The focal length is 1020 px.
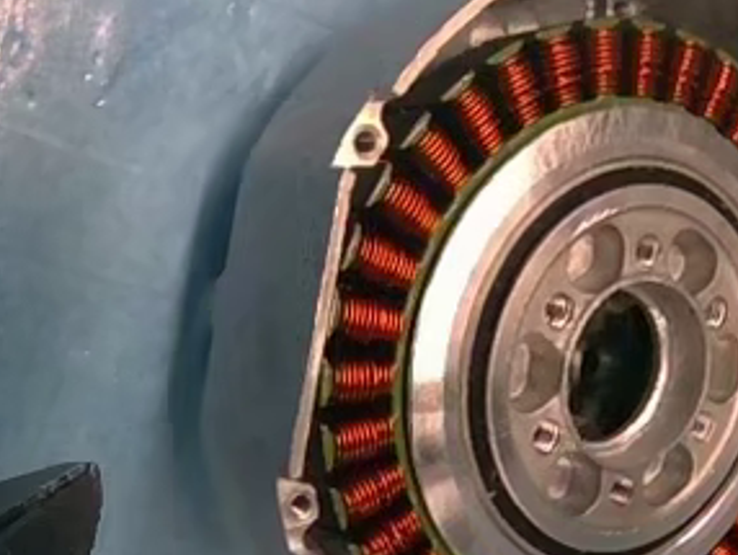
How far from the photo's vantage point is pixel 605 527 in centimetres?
12.4

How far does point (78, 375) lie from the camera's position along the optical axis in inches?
4.64

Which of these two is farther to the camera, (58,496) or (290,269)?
(290,269)

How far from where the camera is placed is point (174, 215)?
0.402 feet

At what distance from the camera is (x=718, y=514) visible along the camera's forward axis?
13.1 cm

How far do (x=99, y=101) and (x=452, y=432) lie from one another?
54mm

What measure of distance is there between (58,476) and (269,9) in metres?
0.06

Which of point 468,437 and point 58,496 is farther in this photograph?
point 468,437

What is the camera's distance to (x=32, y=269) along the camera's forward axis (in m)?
0.11

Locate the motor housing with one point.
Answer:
[581, 344]

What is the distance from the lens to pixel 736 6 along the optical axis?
128mm

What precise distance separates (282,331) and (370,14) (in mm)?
47

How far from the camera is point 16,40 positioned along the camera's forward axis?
0.368ft

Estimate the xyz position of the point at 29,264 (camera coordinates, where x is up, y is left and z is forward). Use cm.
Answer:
(0.1, 3.8, 11.4)

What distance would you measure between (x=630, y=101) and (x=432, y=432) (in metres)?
0.04

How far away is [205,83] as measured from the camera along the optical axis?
0.12 meters

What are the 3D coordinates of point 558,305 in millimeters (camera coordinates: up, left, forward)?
(-4, -22, 119)
